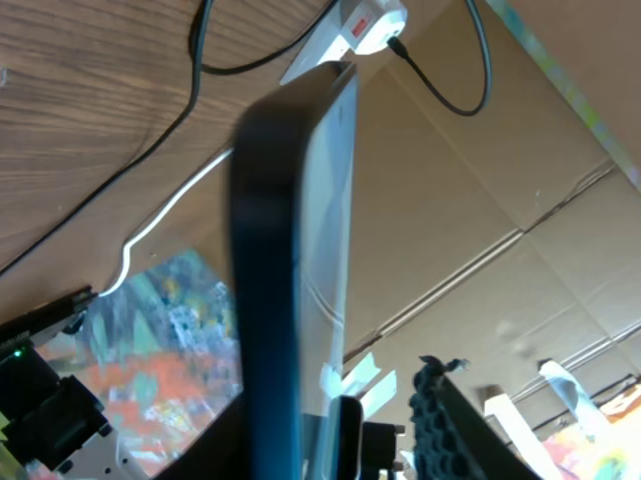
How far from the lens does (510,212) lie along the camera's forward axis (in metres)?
0.876

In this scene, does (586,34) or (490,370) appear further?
(490,370)

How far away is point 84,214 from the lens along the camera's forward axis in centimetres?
41.1

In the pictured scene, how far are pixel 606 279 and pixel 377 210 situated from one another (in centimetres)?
49.0

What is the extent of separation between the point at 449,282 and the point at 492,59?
1.502 feet

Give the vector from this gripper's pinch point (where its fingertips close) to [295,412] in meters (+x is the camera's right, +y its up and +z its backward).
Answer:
(-0.005, 0.011, 0.037)

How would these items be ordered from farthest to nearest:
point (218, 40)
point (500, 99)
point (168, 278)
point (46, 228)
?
1. point (168, 278)
2. point (500, 99)
3. point (46, 228)
4. point (218, 40)

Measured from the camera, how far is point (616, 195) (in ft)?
2.702

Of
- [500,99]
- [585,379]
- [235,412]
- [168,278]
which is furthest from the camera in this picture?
[168,278]

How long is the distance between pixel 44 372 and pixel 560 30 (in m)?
0.844

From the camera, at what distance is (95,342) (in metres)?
1.191

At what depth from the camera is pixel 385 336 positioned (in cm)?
99.9

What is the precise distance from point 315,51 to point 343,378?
805mm

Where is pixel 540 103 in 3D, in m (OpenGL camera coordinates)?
(0.424, 0.264, -0.820)

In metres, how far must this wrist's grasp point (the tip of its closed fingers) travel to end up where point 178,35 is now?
0.266

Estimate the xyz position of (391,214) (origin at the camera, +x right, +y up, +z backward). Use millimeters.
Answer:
(154, 56, -930)

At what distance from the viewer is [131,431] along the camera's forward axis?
1.241m

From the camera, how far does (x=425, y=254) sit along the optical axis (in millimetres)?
935

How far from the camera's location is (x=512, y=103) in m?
0.832

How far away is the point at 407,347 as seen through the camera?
994 mm

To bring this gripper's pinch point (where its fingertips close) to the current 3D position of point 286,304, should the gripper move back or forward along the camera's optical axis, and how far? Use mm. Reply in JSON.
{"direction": "back", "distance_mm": 44}

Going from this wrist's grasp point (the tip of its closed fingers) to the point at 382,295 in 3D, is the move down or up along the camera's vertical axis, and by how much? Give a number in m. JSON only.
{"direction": "down", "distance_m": 0.091}

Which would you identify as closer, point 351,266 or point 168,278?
point 351,266

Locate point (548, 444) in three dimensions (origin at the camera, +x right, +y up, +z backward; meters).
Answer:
(0.526, -0.473, -0.977)

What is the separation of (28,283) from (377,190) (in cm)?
65.2

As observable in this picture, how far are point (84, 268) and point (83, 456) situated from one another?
218 mm

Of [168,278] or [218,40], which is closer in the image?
[218,40]
